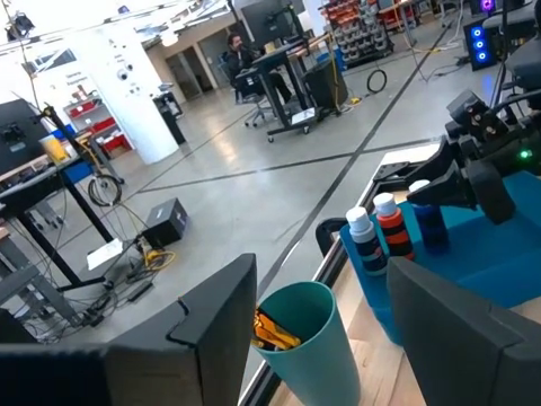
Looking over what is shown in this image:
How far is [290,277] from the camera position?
2038mm

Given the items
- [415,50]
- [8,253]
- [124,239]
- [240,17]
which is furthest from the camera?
[415,50]

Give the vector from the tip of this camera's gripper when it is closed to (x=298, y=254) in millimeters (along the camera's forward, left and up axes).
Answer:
(2101, -154, -291)

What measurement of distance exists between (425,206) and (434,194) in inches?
1.56

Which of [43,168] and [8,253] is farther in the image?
[43,168]

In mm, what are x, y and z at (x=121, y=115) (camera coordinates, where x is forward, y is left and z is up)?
(5674, 2264, 1328)

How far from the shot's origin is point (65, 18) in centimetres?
520.4

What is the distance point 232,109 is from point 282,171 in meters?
3.502

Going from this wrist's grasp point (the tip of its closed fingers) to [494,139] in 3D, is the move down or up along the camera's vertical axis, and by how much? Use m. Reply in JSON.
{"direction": "up", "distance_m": 0.091}

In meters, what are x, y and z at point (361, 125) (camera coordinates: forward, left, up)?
(3.699, -0.932, 0.789)

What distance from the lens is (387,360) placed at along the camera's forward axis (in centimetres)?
38.5

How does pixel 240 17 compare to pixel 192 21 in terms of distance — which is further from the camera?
pixel 192 21

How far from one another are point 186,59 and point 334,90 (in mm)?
3370

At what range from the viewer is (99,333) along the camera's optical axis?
2403mm

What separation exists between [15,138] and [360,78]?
13.930 ft

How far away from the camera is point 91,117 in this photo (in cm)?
594.6

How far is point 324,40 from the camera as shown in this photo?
4708 mm

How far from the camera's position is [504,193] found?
0.349 metres

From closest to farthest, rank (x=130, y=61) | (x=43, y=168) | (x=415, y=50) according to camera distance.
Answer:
(x=43, y=168)
(x=415, y=50)
(x=130, y=61)

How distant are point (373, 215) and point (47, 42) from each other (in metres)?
6.015

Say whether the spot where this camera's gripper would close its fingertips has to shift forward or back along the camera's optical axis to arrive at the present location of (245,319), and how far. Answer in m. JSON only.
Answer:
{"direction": "back", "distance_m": 0.019}

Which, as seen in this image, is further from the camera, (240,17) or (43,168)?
(240,17)

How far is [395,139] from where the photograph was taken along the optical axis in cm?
307.3

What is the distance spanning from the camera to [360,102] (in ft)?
14.531

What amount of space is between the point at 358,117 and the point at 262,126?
5.695ft

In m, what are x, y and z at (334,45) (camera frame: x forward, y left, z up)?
(5.250, -0.927, 2.276)

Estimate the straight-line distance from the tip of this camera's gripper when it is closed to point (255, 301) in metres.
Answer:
0.023
